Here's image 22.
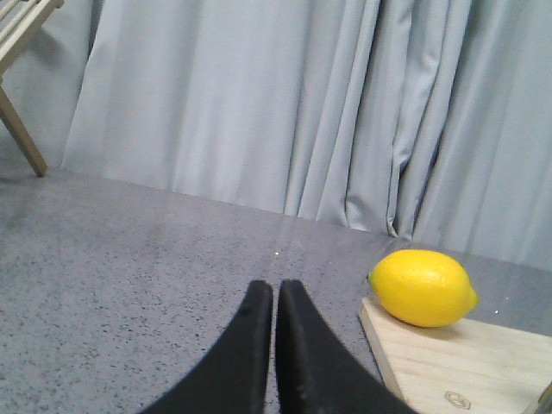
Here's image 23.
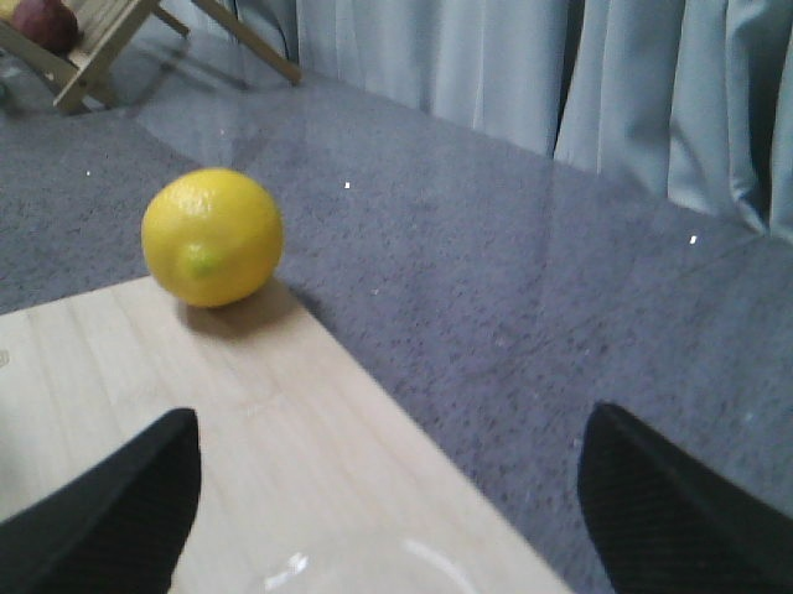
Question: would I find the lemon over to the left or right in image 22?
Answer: Right.

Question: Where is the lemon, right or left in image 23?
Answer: Left.

